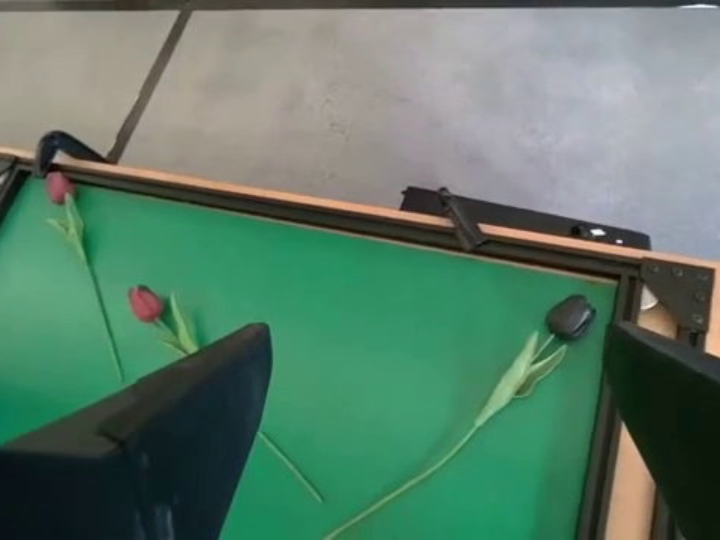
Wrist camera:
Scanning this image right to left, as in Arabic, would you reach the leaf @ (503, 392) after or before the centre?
before

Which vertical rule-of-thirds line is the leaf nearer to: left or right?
right

